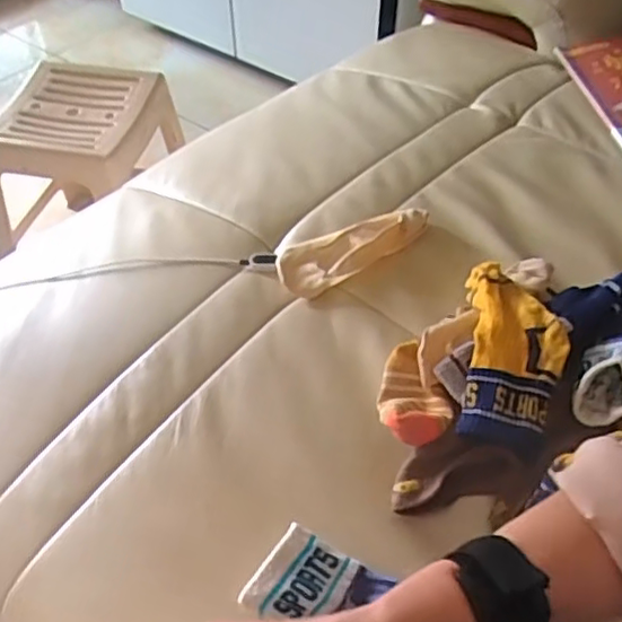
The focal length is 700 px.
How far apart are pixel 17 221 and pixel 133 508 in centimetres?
70.3

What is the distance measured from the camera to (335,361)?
0.625 m

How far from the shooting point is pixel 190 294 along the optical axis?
667mm

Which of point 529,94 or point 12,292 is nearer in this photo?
point 12,292

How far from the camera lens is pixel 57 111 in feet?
3.544

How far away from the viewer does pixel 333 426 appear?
1.914 feet

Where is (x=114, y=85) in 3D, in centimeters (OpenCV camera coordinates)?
(-30.7, -35.2, 111.6)

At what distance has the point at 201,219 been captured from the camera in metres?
0.736

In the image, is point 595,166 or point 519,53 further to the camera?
point 519,53

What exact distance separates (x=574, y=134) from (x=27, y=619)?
2.434ft

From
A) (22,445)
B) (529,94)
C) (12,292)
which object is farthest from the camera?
(529,94)

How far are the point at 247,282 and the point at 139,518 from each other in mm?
232

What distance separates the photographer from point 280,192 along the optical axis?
29.75 inches

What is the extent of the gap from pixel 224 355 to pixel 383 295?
6.16 inches

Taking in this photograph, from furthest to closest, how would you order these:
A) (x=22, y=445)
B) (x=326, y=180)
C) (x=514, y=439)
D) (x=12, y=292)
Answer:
(x=326, y=180)
(x=12, y=292)
(x=22, y=445)
(x=514, y=439)

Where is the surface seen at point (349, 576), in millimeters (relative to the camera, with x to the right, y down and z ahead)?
(27, 186, 484)

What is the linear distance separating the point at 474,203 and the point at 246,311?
0.269m

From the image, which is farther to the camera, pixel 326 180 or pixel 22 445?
pixel 326 180

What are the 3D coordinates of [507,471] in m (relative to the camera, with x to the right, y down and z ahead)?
(0.145, 0.119, 0.513)

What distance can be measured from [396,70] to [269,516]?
2.114ft

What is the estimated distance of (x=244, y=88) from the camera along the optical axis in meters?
1.643

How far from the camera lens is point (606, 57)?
90.8 centimetres

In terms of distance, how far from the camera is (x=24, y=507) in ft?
1.759
